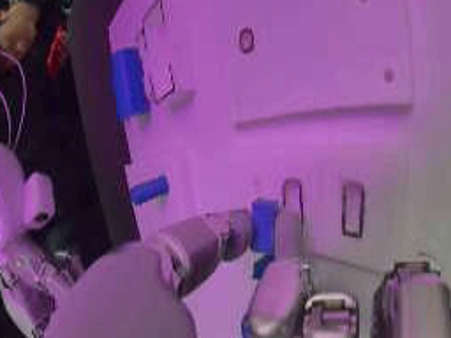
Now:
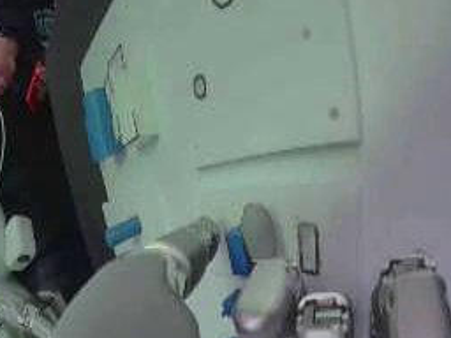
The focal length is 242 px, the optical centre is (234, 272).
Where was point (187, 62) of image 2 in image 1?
[234, 17]
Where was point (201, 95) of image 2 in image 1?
[247, 49]
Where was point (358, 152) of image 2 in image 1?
[410, 117]
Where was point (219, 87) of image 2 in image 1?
[267, 40]
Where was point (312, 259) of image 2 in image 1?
[356, 222]
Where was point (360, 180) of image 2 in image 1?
[409, 145]
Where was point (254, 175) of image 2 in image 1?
[299, 133]
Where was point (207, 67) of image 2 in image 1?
[255, 22]
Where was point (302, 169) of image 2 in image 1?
[350, 130]
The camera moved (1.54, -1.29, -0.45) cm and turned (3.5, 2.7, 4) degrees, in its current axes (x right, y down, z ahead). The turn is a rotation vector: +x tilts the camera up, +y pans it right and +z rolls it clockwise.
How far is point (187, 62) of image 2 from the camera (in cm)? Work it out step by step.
In image 1: (234, 17)
Lens distortion: too large to triangulate
Depth ≈ 13.4 cm
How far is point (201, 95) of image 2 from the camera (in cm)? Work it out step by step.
In image 1: (247, 49)
Lens distortion: too large to triangulate
Depth ≈ 13.7 cm
